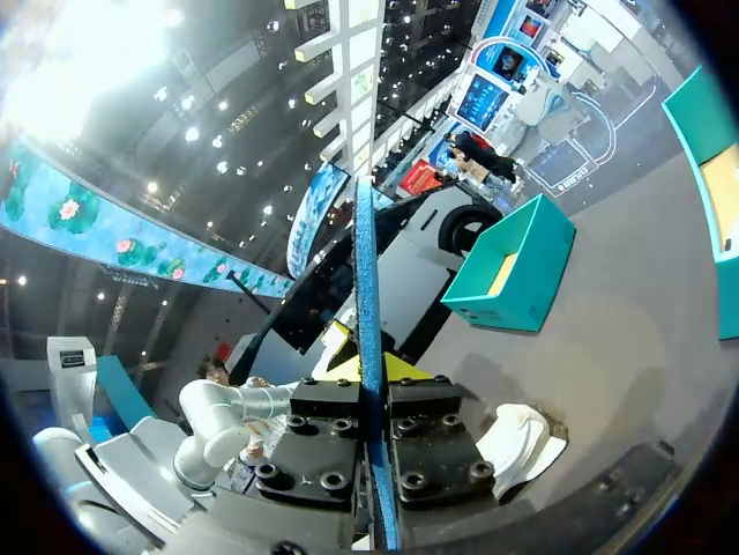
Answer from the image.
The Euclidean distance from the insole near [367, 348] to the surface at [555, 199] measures 3.9 m.
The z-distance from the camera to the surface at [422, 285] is 2.8 m.
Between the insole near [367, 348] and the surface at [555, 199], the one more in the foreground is the insole near [367, 348].
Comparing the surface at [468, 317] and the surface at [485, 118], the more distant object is the surface at [485, 118].
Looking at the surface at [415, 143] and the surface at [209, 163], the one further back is the surface at [415, 143].
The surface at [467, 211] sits 2.9 m from the camera.
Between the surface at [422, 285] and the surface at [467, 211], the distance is 1.1 m.
